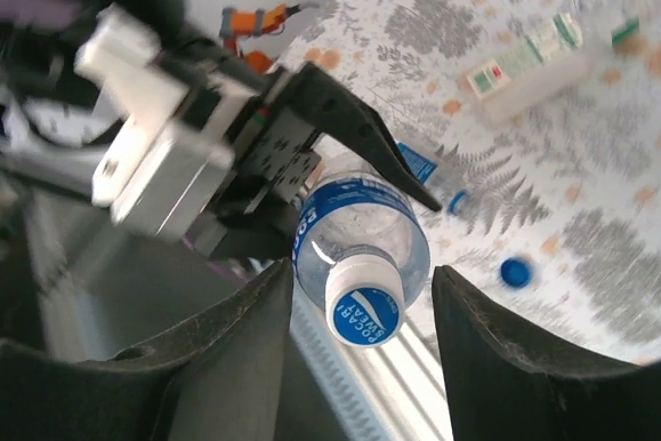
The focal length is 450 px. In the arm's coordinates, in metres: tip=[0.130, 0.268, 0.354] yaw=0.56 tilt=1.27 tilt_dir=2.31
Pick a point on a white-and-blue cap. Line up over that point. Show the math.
White-and-blue cap: pixel (365, 310)
Spot straight below the gripper: (385, 280)
Error right in the image ≈ -0.008 m
Error up in the image ≈ -0.010 m
Image right, in the arm's axes = (cos(yaw), sin(yaw)) = (cos(0.56), sin(0.56)) = (0.847, 0.531)
Image up, in the arm's axes = (-sin(yaw), cos(yaw)) = (-0.531, 0.847)
Move = error right × image right + error up × image up = -0.008 × (0.847, 0.531) + (-0.010) × (-0.531, 0.847) = (-0.001, -0.013) m
Target = tip + move = (0.130, 0.268) + (-0.001, -0.013) = (0.129, 0.255) m
Distance to move = √((-0.001)² + (-0.013)²) = 0.013 m
Already lined up (within 0.02 m)? 0.013 < 0.02, so yes
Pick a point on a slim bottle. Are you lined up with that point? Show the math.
Slim bottle: pixel (524, 66)
Spot straight below the gripper: (385, 280)
Error right in the image ≈ 0.023 m
Error up in the image ≈ 0.266 m
Image right, in the arm's axes = (cos(yaw), sin(yaw)) = (cos(0.56), sin(0.56)) = (0.847, 0.531)
Image up, in the arm's axes = (-sin(yaw), cos(yaw)) = (-0.531, 0.847)
Move = error right × image right + error up × image up = 0.023 × (0.847, 0.531) + 0.266 × (-0.531, 0.847) = (-0.122, 0.238) m
Target = tip + move = (0.130, 0.268) + (-0.122, 0.238) = (0.008, 0.506) m
Distance to move = √((-0.122)² + 0.238²) = 0.267 m
Lined up (within 0.02 m)? 0.267 ≥ 0.02, so no
